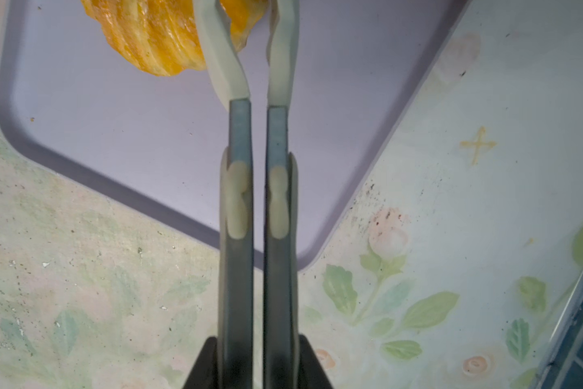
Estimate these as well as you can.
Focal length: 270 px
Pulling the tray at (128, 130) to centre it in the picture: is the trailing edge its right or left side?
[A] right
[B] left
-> [B] left
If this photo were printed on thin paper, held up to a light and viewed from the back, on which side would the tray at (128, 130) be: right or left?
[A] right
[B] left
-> [A] right
